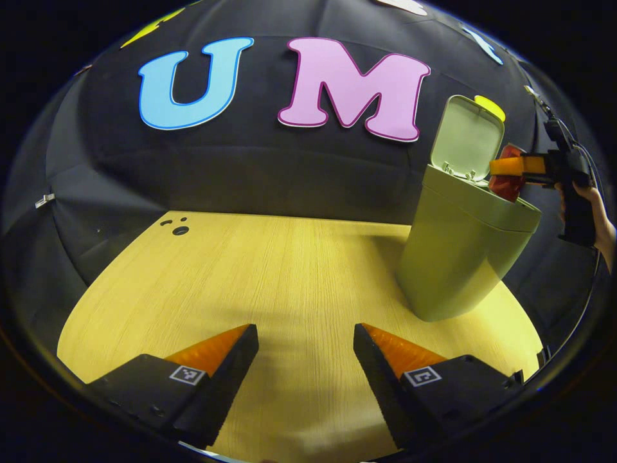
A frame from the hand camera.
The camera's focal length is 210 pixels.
<question>the camera and the spot at pixel (238,106) less than 20cm apart? (yes/no)</question>
<answer>No</answer>
<question>Does the spot at pixel (354,195) fall at a range of less than 40cm from the camera? (yes/no)</question>
<answer>No</answer>
<question>How far does the camera sit from the spot at pixel (386,233), in cm? Reply in plain English.</question>
<answer>The spot at pixel (386,233) sits 62.9cm from the camera.</answer>
<question>Nearer to camera: the spot at pixel (258,305), or the spot at pixel (279,244)? Reply in plain English.</question>
<answer>Measured from the camera, the closer of the spot at pixel (258,305) and the spot at pixel (279,244) is the spot at pixel (258,305).</answer>
<question>Is the spot at pixel (187,169) nearer to the camera than the spot at pixel (473,179), or the other way round? Reply in plain English.</question>
<answer>Comparing how far the spot at pixel (473,179) and the spot at pixel (187,169) are from the camera, the nearer is the spot at pixel (473,179).</answer>
